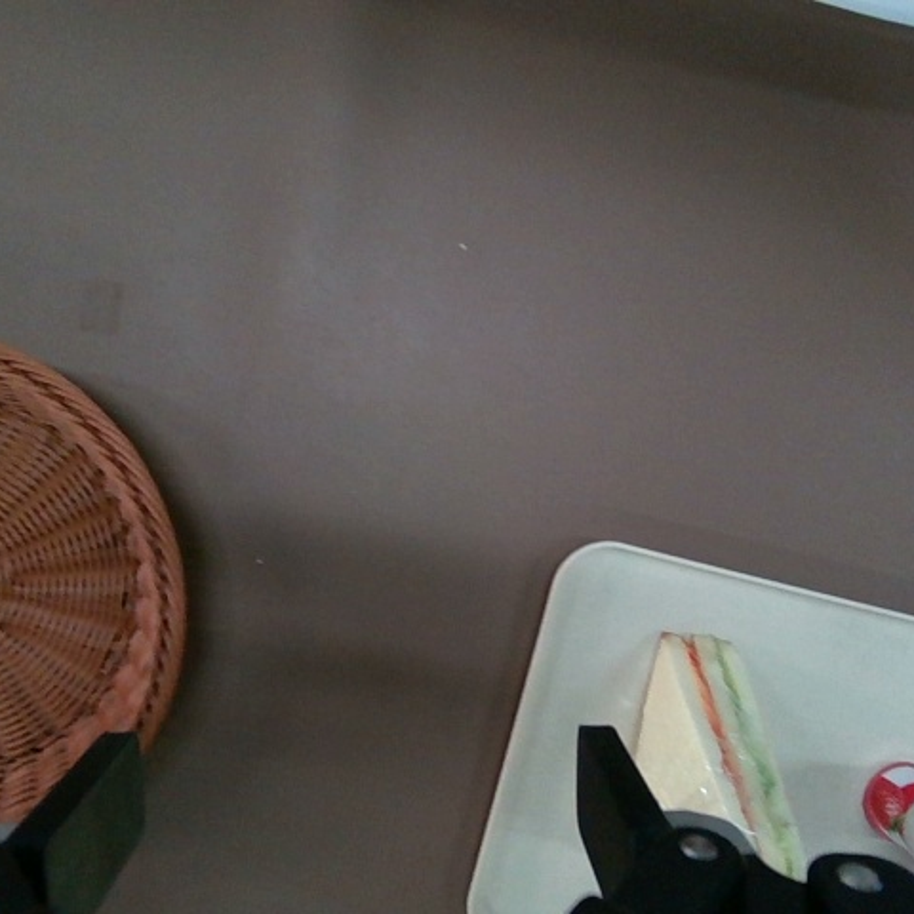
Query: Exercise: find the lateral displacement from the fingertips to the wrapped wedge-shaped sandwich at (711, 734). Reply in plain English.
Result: 180 millimetres to the right, approximately.
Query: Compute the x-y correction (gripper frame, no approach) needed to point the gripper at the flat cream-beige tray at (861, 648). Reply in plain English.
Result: Move 294 millimetres to the right and 107 millimetres down.
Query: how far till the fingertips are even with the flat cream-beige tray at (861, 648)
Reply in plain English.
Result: 275 millimetres or so.
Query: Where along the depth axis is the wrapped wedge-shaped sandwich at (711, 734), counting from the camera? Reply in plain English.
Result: It's about 406 millimetres away.
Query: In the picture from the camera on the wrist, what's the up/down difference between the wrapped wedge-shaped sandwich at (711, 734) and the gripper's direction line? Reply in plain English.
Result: 133 millimetres down relative to the gripper axis.
